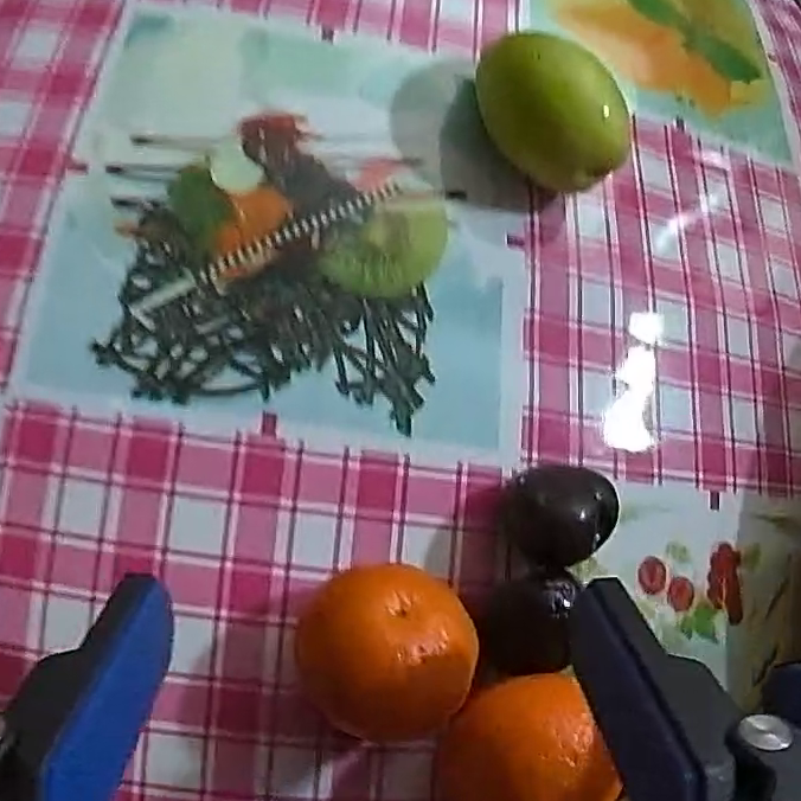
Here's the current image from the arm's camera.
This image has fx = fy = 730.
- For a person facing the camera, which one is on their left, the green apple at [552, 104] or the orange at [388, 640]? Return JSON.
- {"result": "the green apple"}
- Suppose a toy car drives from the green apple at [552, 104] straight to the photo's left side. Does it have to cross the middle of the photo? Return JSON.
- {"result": "yes"}
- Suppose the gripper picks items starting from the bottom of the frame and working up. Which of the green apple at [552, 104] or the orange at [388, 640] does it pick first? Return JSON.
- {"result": "the orange"}
